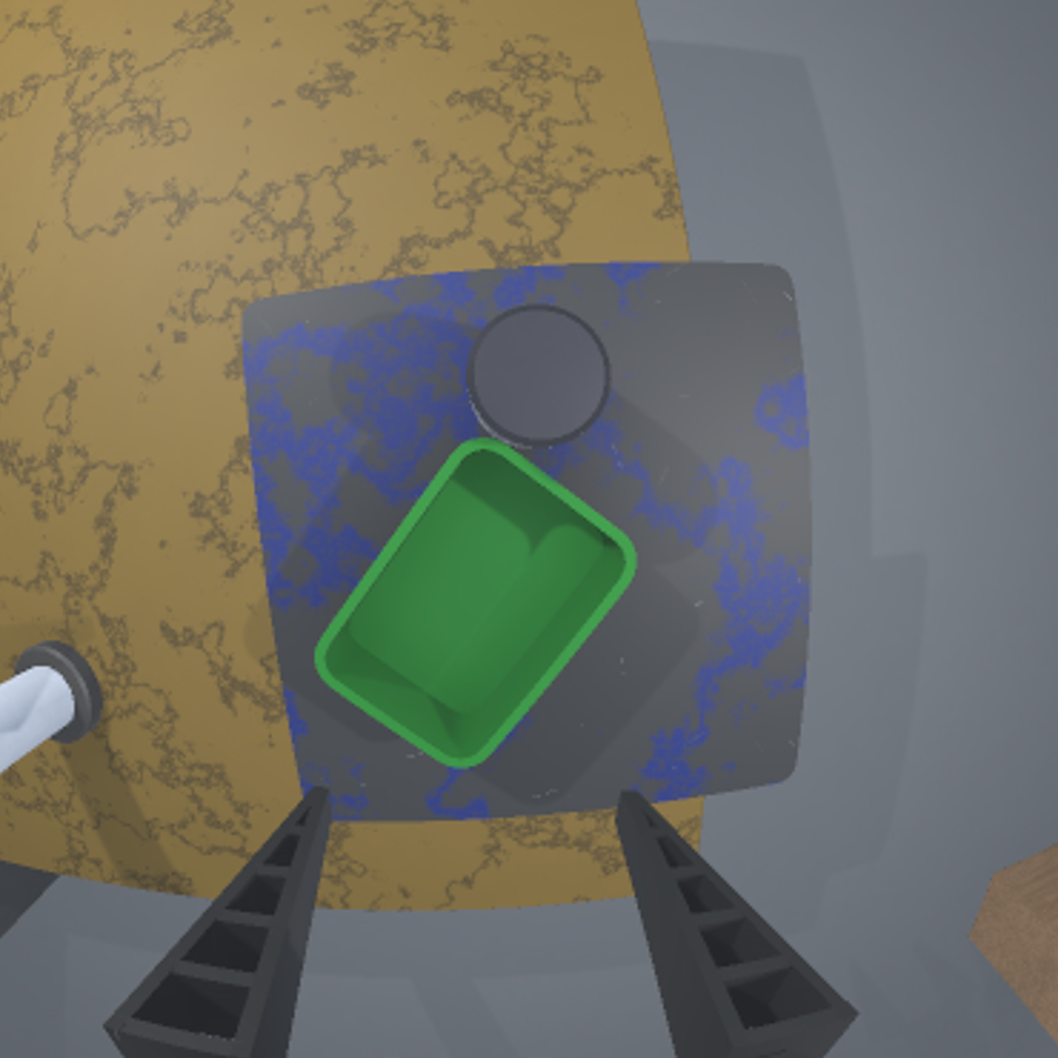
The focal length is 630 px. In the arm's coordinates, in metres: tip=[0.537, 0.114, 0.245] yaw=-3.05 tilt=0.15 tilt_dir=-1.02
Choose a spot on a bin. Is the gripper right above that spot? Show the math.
Bin: pixel (476, 604)
Going straight down, the gripper lands at: (483, 578)
Gap right in the image ≈ -0.005 m
Gap up in the image ≈ -0.018 m
Image right, in the arm's axes = (cos(yaw), sin(yaw)) = (cos(-3.05), sin(-3.05)) = (-0.996, -0.091)
Image up, in the arm's axes = (-sin(yaw), cos(yaw)) = (0.091, -0.996)
Move = gap right × image right + gap up × image up = -0.005 × (-0.996, -0.091) + (-0.018) × (0.091, -0.996) = (0.003, 0.018) m
Goal = tip + move = (0.537, 0.114) + (0.003, 0.018) = (0.540, 0.132) m
Length of the move = √(0.003² + 0.018²) = 0.018 m
Lined up (within 0.02 m)? 0.018 < 0.02, so yes
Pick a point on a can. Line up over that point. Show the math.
Can: pixel (539, 376)
Going straight down, the gripper lands at: (483, 578)
Gap right in the image ≈ 0.024 m
Gap up in the image ≈ 0.126 m
Image right, in the arm's axes = (cos(yaw), sin(yaw)) = (cos(-3.05), sin(-3.05)) = (-0.996, -0.091)
Image up, in the arm's axes = (-sin(yaw), cos(yaw)) = (0.091, -0.996)
Move = gap right × image right + gap up × image up = 0.024 × (-0.996, -0.091) + 0.126 × (0.091, -0.996) = (-0.012, -0.128) m
Goal = tip + move = (0.537, 0.114) + (-0.012, -0.128) = (0.525, -0.014) m
Length of the move = √((-0.012)² + (-0.128)²) = 0.129 m
Lined up before moving (within 0.02 m)? 0.129 ≥ 0.02, so no
